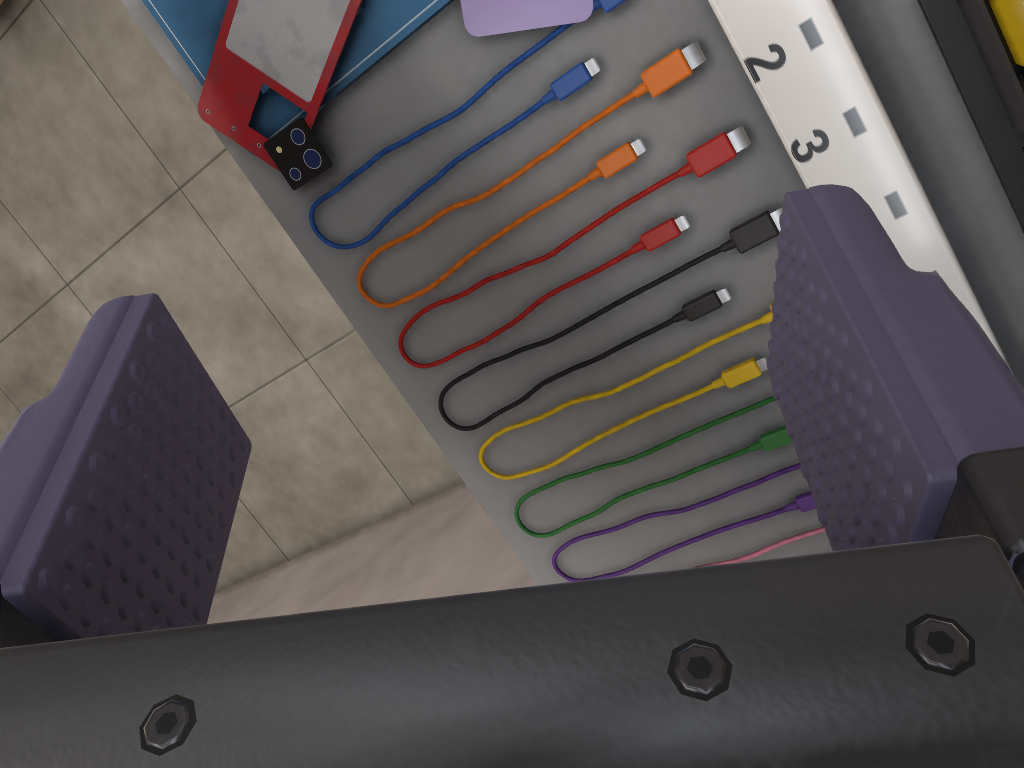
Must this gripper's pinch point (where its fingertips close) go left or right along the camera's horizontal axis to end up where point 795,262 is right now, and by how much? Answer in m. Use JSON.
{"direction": "right", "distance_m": 0.045}

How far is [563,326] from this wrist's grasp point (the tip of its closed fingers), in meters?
0.411

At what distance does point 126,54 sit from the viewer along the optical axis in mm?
1407

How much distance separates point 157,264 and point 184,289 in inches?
2.82

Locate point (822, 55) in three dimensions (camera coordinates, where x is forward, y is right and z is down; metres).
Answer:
(0.400, 0.158, -0.167)

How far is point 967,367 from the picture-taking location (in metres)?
0.084

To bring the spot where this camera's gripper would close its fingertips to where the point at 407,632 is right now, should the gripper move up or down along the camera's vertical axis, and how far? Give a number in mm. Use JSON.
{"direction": "down", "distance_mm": 29}

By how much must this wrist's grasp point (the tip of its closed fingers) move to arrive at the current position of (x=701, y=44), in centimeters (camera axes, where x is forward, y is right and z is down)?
(30.9, 11.1, -18.1)

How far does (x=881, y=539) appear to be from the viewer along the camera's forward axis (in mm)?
93

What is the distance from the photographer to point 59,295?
1.702m

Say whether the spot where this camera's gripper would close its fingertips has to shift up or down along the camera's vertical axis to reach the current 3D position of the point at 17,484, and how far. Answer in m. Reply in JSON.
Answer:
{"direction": "down", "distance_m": 0.021}

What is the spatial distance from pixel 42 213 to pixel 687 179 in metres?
1.582

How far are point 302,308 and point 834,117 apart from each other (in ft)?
4.160

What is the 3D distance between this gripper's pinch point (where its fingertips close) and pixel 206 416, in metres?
0.048

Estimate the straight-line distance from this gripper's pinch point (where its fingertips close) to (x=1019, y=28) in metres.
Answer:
0.323

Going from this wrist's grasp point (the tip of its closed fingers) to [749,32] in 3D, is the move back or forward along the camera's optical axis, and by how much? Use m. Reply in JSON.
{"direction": "forward", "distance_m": 0.273}

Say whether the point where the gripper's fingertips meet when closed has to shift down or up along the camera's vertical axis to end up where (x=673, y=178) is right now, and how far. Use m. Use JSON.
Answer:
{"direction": "up", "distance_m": 0.115}

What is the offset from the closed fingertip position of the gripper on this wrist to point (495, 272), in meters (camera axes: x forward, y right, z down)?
(0.405, -0.006, -0.068)

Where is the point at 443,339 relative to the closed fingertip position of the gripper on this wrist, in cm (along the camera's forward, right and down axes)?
(43.9, -4.5, -2.4)

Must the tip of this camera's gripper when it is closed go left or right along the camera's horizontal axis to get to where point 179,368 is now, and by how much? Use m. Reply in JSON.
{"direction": "left", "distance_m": 0.048}
